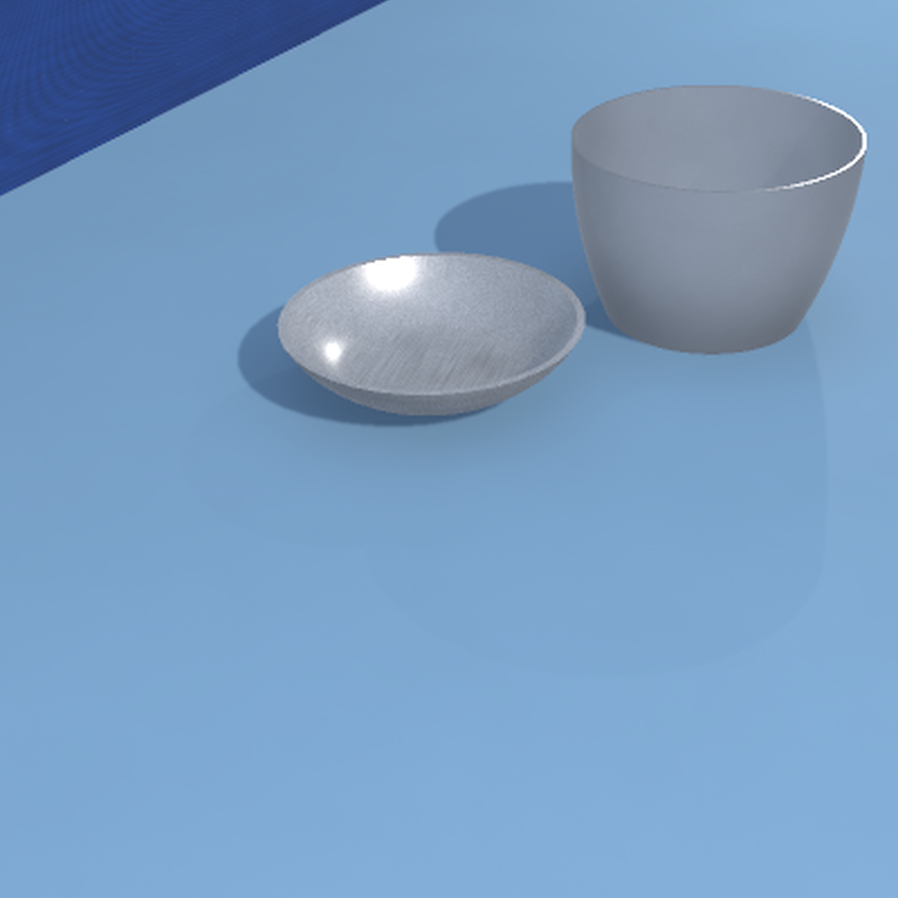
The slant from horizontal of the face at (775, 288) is 76°.
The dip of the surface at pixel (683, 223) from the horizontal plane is 86°.
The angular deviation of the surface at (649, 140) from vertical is 7°.
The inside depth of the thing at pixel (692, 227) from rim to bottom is 6.5 cm.
